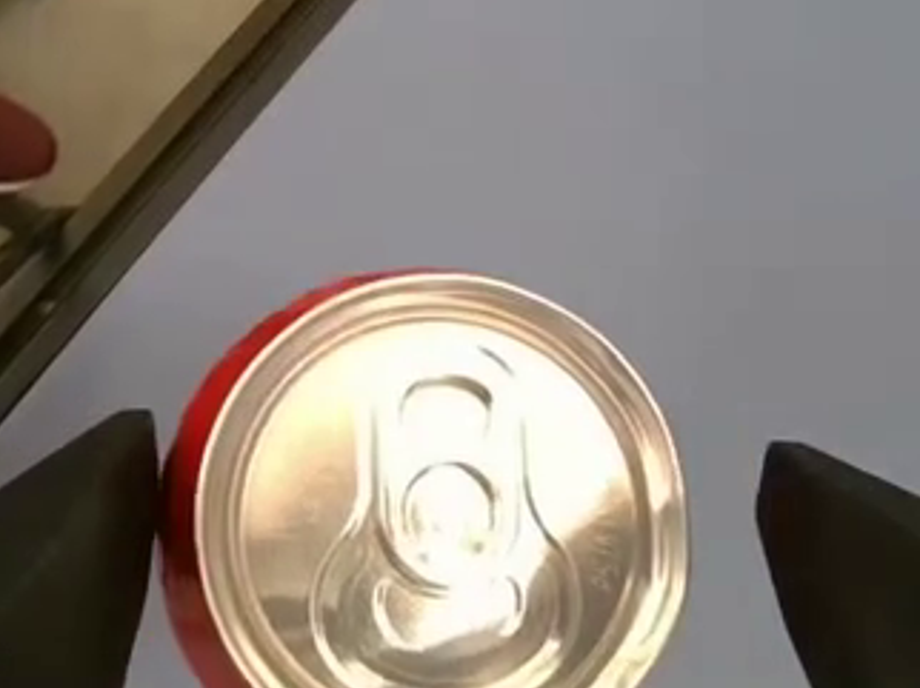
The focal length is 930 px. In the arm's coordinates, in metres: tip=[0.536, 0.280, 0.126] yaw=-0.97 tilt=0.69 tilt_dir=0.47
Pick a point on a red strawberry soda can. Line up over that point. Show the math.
Red strawberry soda can: at (441, 538)
Spot straight below the gripper: (487, 487)
Error right in the image ≈ -0.007 m
Error up in the image ≈ -0.006 m
Image right, in the arm's axes = (cos(yaw), sin(yaw)) = (cos(-0.97), sin(-0.97)) = (0.565, -0.825)
Image up, in the arm's axes = (-sin(yaw), cos(yaw)) = (0.825, 0.565)
Move = error right * image right + error up * image up = -0.007 * (0.565, -0.825) + (-0.006) * (0.825, 0.565) = (-0.009, 0.002) m
New position = tip + move = (0.536, 0.280) + (-0.009, 0.002) = (0.527, 0.282) m
Distance to move = sqrt((-0.009)^2 + 0.002^2) = 0.009 m
Already lined up (within 0.02 m)? 0.009 < 0.02, so yes
